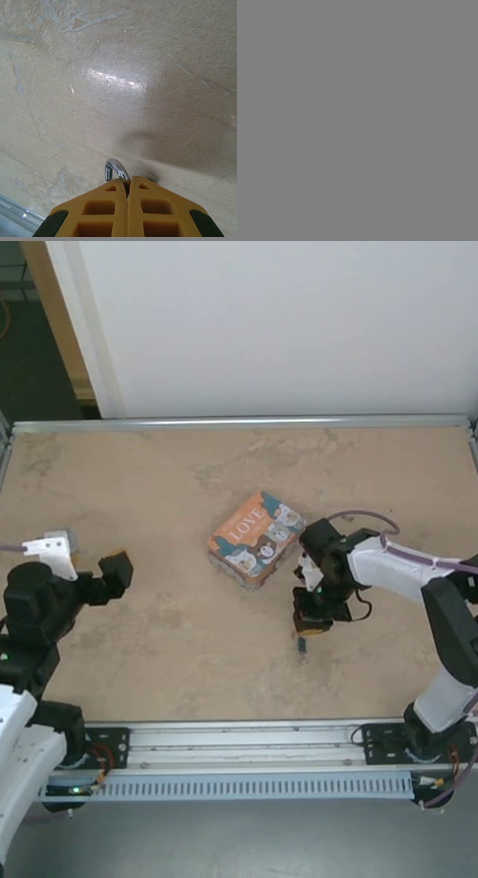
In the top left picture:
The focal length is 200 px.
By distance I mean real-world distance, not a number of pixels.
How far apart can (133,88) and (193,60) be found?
27 millimetres

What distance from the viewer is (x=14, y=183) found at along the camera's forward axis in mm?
214

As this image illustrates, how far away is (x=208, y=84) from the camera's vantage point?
6.9cm

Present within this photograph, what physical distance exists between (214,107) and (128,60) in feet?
0.13

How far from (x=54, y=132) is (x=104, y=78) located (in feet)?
0.20

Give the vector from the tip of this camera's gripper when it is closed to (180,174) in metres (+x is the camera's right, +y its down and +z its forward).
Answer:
(0.027, -0.004, 0.006)

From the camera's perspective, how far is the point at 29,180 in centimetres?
19.0

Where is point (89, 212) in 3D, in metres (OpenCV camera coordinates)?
(-0.011, 0.035, 0.073)

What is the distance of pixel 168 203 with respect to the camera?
0.230 feet

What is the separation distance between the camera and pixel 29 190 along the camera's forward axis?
20.5cm

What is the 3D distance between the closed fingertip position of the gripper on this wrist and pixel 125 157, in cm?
2.1

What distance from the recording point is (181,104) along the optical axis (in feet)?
0.26

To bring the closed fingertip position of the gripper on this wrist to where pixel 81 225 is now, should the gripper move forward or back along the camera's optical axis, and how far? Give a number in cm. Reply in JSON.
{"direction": "back", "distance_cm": 3.3}

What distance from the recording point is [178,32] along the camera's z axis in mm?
65

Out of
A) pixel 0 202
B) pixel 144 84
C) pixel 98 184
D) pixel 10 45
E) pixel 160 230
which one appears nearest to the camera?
pixel 160 230

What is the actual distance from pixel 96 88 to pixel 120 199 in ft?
0.17

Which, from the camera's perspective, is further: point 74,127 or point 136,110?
point 74,127

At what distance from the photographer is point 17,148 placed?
0.16m

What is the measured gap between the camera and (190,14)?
6.0 centimetres

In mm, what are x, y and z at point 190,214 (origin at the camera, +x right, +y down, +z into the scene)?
(23, 31, 61)

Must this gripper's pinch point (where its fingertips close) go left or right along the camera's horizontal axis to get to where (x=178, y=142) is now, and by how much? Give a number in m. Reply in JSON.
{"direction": "right", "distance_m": 0.023}

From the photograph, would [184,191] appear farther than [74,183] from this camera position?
No

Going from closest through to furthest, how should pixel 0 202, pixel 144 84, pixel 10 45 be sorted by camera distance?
pixel 144 84 < pixel 10 45 < pixel 0 202

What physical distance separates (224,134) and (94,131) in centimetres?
6.5

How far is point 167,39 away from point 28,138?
0.12m

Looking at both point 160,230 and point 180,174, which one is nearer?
point 160,230

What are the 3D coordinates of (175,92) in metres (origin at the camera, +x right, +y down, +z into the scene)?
(0.023, -0.011, 0.077)
